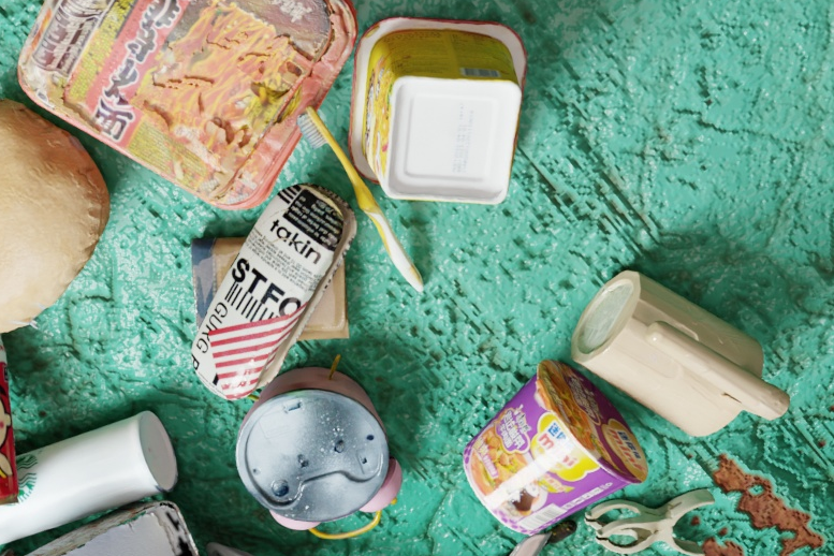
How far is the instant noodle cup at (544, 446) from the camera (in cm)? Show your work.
Endpoints: (477, 497), (614, 407)
True size ≈ 12.4 cm
Apparent size = √((614 - 477)² + (497 - 407)²) = 164 px
Focal length ≈ 980 px
Depth = focal length × true size / apparent size = 980 × 12.4 / 164 = 74.1 cm
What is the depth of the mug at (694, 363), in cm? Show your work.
Endpoints: (593, 298), (780, 417)
True size ≈ 15.5 cm
Apparent size = √((780 - 593)² + (417 - 298)²) = 222 px
Depth = focal length × true size / apparent size = 980 × 15.5 / 222 = 68.4 cm
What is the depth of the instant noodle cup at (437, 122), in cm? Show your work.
Endpoints: (437, 19), (437, 201)
True size ≈ 11.8 cm
Apparent size = 201 - 19 = 182 px
Depth = focal length × true size / apparent size = 980 × 11.8 / 182 = 63.5 cm
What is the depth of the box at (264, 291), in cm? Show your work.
Endpoints: (331, 191), (211, 392)
True size ≈ 16.7 cm
Apparent size = √((331 - 211)² + (392 - 191)²) = 234 px
Depth = focal length × true size / apparent size = 980 × 16.7 / 234 = 69.9 cm
